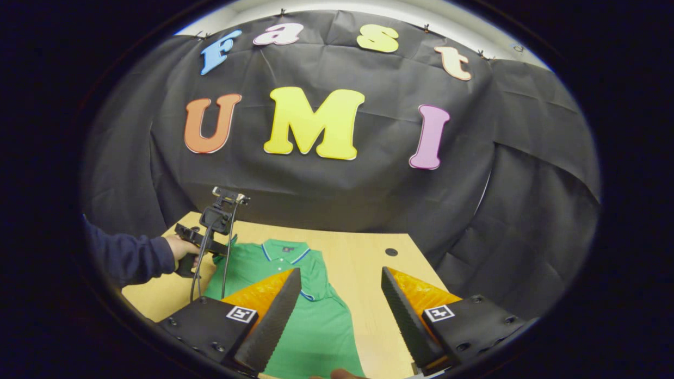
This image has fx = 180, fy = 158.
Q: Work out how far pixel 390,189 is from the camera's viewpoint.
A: ~692 mm
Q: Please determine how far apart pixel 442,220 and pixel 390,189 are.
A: ~368 mm
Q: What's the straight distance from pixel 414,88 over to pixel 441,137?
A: ~264 mm
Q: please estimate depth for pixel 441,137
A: ~614 mm
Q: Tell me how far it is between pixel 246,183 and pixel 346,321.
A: ~650 mm
